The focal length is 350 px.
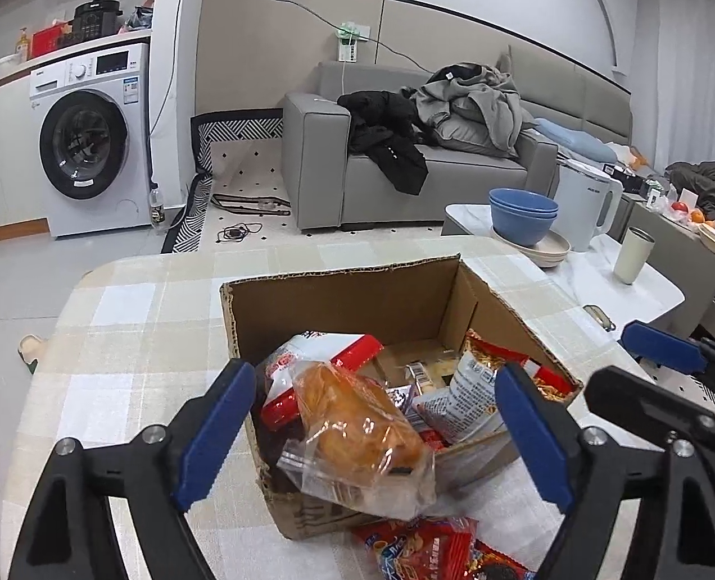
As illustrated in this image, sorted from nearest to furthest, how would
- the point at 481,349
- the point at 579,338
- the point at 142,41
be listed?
the point at 481,349, the point at 579,338, the point at 142,41

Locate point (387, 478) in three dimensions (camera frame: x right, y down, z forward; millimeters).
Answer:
(11, 76, 125)

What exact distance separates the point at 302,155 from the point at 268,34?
4.539 ft

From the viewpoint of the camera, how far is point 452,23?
7.072ft

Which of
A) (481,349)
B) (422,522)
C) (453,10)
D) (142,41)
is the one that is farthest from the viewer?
(453,10)

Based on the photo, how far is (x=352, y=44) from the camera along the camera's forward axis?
2.14 m

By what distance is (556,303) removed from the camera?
567 millimetres

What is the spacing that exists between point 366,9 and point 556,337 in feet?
8.83

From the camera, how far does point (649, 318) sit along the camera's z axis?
2.417 feet

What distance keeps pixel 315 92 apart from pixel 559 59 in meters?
2.44

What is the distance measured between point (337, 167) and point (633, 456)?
64.91 inches

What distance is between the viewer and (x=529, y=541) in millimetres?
235

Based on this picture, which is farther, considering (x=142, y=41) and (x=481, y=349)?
(x=142, y=41)

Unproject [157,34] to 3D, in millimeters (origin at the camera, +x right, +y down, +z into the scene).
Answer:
(-1091, -1334, 1225)

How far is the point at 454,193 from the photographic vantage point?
6.247 feet

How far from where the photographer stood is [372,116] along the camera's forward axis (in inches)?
62.09

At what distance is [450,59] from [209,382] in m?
2.98

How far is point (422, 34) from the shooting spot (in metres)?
2.18

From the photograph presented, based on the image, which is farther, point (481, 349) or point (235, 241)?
point (235, 241)

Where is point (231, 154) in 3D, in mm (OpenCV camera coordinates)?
(-982, -1033, 2393)

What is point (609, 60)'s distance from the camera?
257.4 centimetres

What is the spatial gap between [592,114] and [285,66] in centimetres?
322.3

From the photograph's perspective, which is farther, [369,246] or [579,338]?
[369,246]
